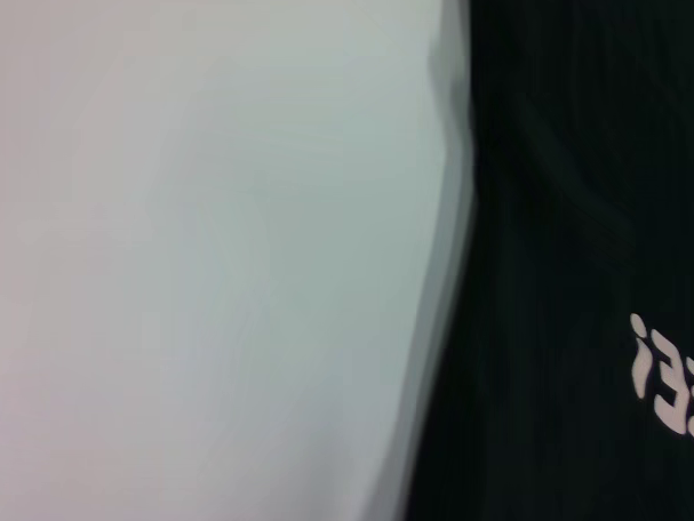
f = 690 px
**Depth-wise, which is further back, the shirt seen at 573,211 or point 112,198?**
The shirt seen at 573,211.

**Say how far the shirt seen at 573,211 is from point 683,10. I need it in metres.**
About 0.37 m.

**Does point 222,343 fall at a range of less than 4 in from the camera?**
No.

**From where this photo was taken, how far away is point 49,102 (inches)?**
About 7 in.

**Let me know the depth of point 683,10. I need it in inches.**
About 24 in.

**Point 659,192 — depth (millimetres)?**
About 457 mm.

